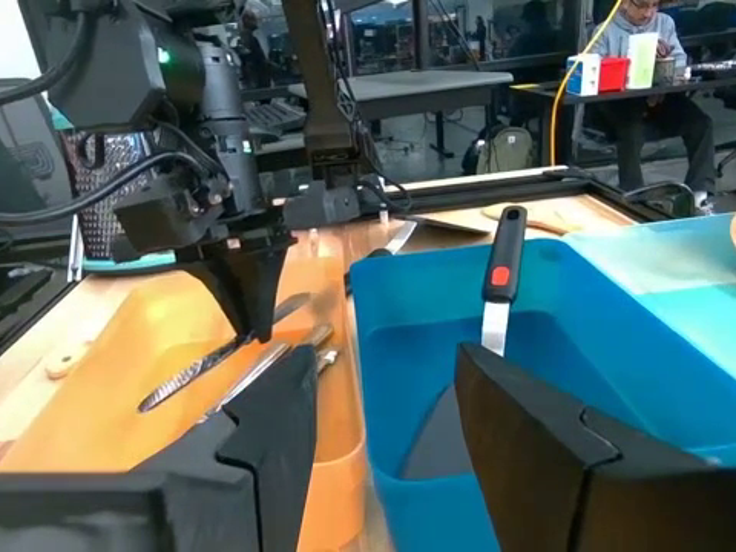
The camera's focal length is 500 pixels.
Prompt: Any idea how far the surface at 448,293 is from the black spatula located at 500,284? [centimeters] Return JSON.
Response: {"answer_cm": 7.6}

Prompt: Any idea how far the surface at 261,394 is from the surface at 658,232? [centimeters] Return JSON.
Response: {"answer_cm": 47.1}

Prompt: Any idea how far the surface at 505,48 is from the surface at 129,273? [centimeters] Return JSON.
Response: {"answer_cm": 290.0}

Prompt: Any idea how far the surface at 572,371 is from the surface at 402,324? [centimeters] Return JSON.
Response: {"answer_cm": 15.0}

